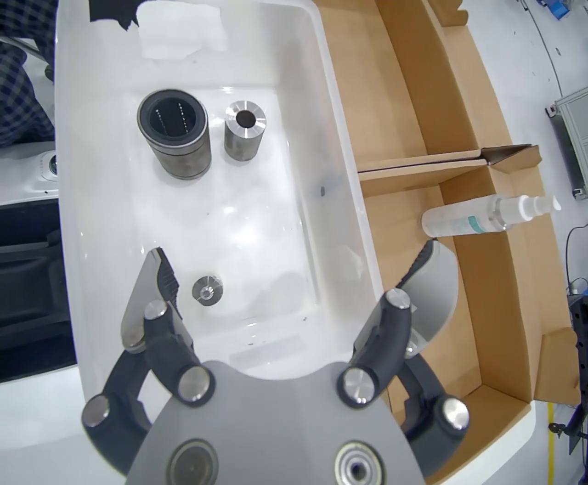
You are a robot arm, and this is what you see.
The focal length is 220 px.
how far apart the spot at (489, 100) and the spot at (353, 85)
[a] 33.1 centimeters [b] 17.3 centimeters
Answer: a
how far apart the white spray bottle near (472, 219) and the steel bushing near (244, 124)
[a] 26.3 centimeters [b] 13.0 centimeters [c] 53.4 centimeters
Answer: a
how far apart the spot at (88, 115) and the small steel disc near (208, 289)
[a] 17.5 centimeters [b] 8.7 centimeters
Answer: a
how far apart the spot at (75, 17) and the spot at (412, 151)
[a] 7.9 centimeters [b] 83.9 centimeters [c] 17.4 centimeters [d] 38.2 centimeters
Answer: d
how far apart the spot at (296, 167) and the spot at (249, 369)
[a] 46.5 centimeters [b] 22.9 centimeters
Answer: b
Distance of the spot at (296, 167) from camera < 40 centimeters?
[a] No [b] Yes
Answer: b
